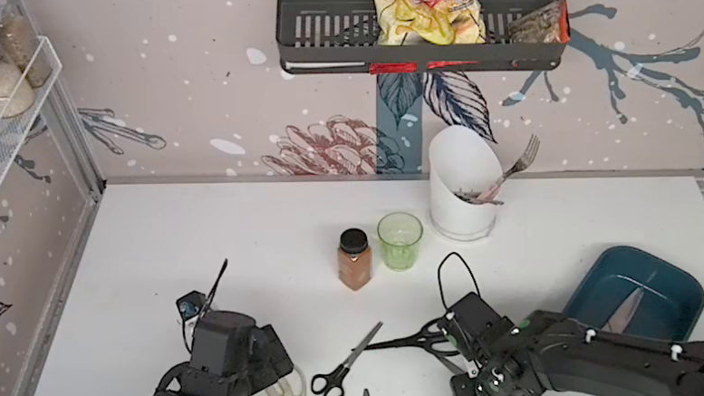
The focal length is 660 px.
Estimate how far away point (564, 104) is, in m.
1.184
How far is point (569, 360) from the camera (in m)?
0.626
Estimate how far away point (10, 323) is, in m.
1.016
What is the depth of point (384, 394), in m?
0.953
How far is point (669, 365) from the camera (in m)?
0.547
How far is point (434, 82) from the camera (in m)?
1.145
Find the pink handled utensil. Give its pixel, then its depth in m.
(530, 153), 1.051 m
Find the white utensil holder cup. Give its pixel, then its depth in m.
(465, 169), 1.078 m
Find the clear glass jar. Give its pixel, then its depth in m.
(18, 36), 0.863 m
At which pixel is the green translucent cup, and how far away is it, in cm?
(400, 234), 109.0 cm
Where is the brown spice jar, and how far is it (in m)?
(355, 251), 1.008 m
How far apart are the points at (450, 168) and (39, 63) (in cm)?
61.8
